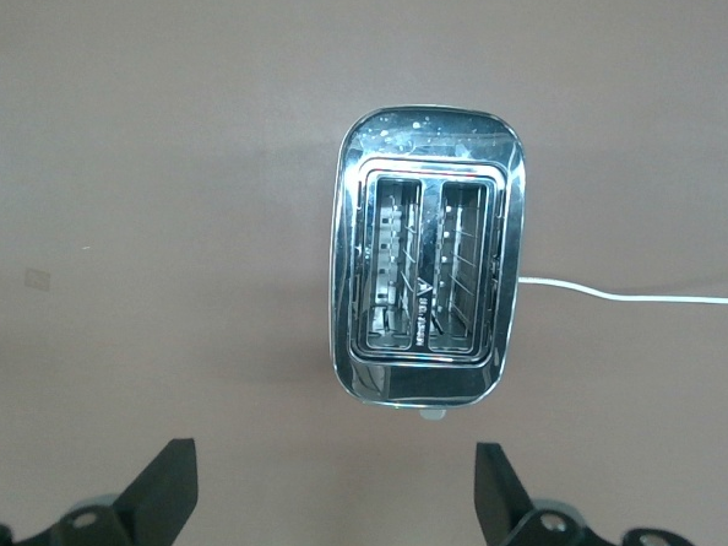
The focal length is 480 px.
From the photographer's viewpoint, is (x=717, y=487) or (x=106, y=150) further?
(x=717, y=487)

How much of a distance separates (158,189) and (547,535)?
22.09 inches

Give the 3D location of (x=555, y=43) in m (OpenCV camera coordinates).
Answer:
(0.217, -0.260, 0.533)

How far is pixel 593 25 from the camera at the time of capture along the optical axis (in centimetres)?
53.0

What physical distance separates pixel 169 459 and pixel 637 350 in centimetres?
60.2

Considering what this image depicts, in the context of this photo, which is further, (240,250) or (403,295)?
(240,250)

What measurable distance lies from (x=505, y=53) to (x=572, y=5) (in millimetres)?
90

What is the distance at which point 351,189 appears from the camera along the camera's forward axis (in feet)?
1.241

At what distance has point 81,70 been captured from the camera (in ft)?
1.780

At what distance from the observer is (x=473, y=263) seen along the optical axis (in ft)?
1.331

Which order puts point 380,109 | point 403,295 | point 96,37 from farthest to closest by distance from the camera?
point 96,37, point 403,295, point 380,109

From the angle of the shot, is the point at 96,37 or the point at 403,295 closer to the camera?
the point at 403,295

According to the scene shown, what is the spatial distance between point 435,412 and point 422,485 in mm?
105

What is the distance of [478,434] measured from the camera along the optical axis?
601 millimetres

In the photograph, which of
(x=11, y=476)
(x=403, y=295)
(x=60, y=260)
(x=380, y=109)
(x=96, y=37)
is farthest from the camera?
(x=11, y=476)

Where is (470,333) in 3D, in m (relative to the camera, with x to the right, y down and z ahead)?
(0.093, 0.053, 0.412)

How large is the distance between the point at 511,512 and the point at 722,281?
2.006 feet

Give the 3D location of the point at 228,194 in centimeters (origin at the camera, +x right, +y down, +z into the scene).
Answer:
(-15.9, -9.2, 56.0)

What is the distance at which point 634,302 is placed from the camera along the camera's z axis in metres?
0.574

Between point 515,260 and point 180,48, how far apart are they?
437mm

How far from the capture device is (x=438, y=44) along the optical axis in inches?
21.05

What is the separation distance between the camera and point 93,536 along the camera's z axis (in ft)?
0.332

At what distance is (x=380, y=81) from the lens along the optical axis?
21.29 inches
